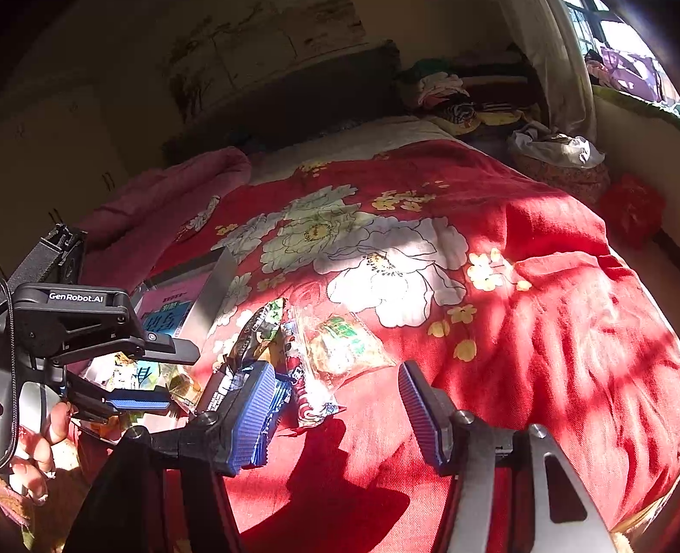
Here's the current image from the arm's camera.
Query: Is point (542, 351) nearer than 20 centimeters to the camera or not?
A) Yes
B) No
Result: A
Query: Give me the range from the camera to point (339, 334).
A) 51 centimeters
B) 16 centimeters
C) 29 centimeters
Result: B
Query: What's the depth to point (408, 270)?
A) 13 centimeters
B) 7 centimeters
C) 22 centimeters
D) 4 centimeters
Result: C
